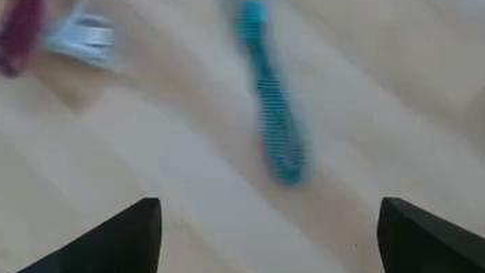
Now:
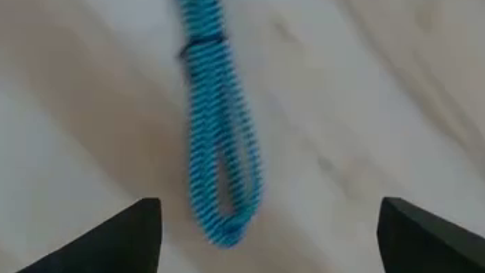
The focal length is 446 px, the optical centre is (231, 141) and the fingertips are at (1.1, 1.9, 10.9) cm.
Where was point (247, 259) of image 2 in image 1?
[308, 200]
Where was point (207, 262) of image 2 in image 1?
[279, 199]
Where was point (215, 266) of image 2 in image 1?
[285, 202]
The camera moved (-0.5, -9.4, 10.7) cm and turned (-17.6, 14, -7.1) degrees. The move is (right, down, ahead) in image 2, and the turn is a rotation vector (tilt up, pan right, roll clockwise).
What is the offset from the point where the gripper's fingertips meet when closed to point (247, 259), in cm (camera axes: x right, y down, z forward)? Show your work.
Match in image 1: (308, 200)
Lens distortion: small
With the camera's turn undone = (308, 200) rotated by (17.6, -14, 7.1) degrees = (198, 64)
Shift in y = 64 - 259 = -195 px
Pixels from centre = 64 - 141 = -77 px
Depth = (focal length * move down - pixels from centre * move ahead) / shift = (446 * (-9.4) - (-77) * 10.7) / (-195) = (-4192.4 - (-823.9)) / (-195) = -3368.5 / (-195) = 17.3 cm
Right of the camera = (x - centre x) * depth / focal length = (247 - 231) * 17.3 / 446 = 0.6 cm
Down from the camera = (y - centre y) * depth / focal length = (259 - 141) * 17.3 / 446 = 4.6 cm
From the fingertips = (right, down, depth) - fingertips = (0.6, 4.6, 17.3) - (1.1, 1.9, 10.9) = (-0.5, 2.7, 6.4) cm
Would the fingertips close on that exact spot? no
